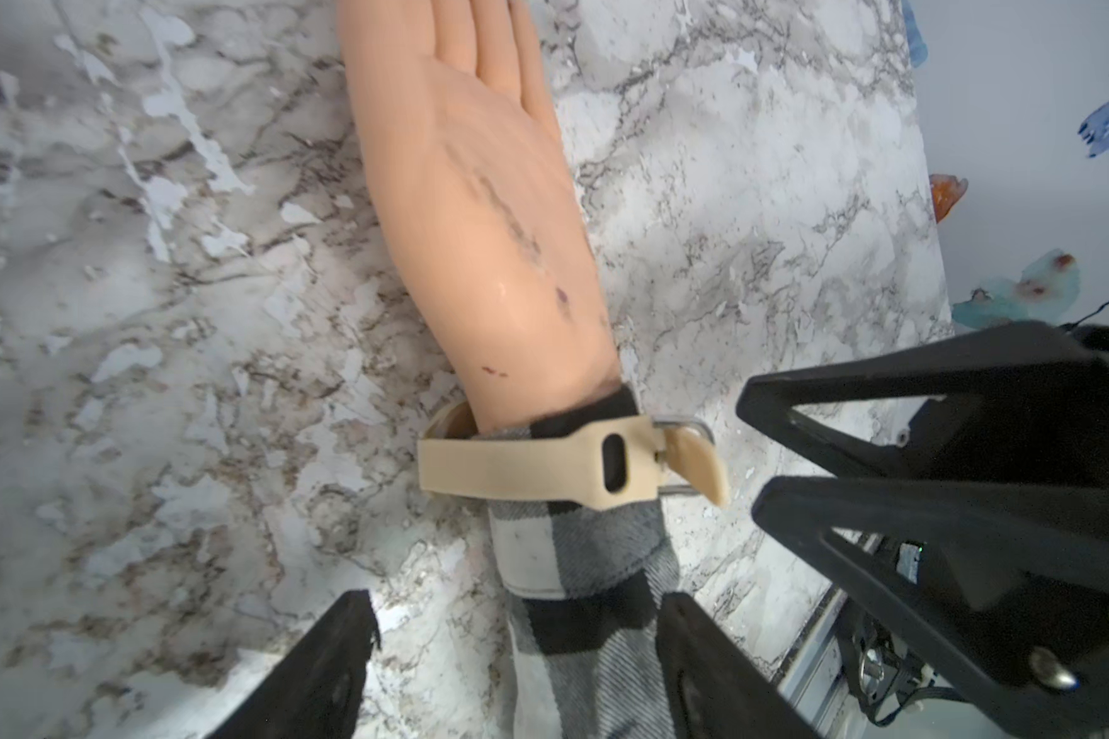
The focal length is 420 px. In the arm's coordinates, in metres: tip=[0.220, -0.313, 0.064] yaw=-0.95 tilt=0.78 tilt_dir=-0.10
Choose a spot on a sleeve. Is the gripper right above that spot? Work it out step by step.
Sleeve: pixel (588, 552)
Going straight down, the gripper lands at: (427, 547)
Error right in the picture ~ 0.023 m
Error up in the picture ~ 0.008 m
Picture right, in the arm's axes = (cos(yaw), sin(yaw)) = (cos(-0.95), sin(-0.95)) = (0.582, -0.813)
Picture up, in the arm's axes = (-sin(yaw), cos(yaw)) = (0.813, 0.582)
Move = error right * picture right + error up * picture up = 0.023 * (0.582, -0.813) + 0.008 * (0.813, 0.582) = (0.020, -0.014) m
New position = tip + move = (0.220, -0.313) + (0.020, -0.014) = (0.240, -0.327) m
Length of the move = sqrt(0.020**2 + (-0.014)**2) = 0.024 m
Lined up (within 0.02 m)? 0.024 >= 0.02, so no
